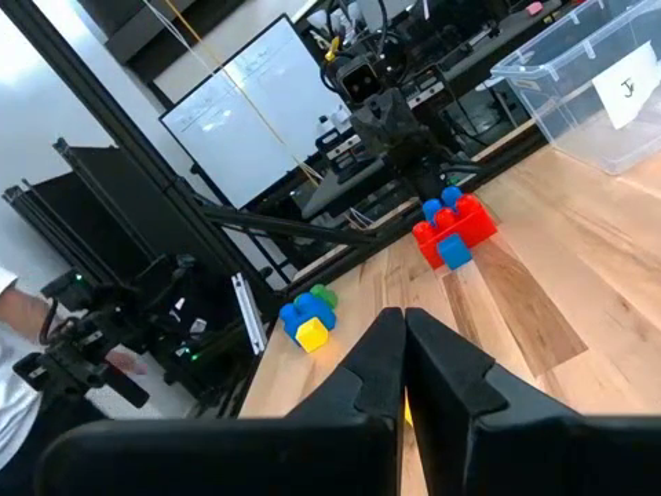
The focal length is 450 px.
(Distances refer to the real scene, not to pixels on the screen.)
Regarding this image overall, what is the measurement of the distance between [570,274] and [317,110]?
3.15 m

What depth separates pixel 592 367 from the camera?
288mm

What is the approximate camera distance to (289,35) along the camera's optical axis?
3224 millimetres

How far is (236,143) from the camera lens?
3.48 meters

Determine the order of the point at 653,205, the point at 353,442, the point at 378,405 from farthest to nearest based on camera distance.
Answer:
the point at 653,205 > the point at 378,405 > the point at 353,442

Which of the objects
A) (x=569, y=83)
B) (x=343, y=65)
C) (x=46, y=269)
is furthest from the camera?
(x=46, y=269)

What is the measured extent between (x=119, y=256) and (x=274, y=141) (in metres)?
1.37

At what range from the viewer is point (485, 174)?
719 millimetres

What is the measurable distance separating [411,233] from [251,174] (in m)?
2.94

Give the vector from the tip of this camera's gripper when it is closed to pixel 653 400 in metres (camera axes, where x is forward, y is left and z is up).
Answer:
(0.134, -0.167, -0.069)

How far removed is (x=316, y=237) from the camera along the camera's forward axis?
2.572ft

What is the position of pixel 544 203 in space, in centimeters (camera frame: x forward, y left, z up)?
(52.7, -26.2, 5.5)

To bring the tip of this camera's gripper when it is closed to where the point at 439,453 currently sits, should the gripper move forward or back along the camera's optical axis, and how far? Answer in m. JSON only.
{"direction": "back", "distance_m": 0.034}

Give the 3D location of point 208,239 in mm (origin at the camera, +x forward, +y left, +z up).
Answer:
(777, 205, 15)

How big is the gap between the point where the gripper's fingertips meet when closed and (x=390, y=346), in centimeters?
2.8

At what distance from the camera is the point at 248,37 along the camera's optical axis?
3463 mm

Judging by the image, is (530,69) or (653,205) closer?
(653,205)

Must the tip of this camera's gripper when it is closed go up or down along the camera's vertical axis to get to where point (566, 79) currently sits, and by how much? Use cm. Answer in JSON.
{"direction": "up", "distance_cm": 18.6}

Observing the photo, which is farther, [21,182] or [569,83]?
[21,182]

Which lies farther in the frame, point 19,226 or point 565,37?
point 19,226

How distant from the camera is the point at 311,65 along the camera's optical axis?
325.9 cm

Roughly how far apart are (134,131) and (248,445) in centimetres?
79.0

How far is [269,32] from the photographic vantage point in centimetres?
323.3

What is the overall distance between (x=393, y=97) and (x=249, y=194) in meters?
3.15

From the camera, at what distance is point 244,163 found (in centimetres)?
352.2

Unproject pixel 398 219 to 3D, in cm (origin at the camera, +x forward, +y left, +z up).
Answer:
(80.5, -12.5, 5.1)

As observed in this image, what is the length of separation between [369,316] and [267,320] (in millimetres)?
307
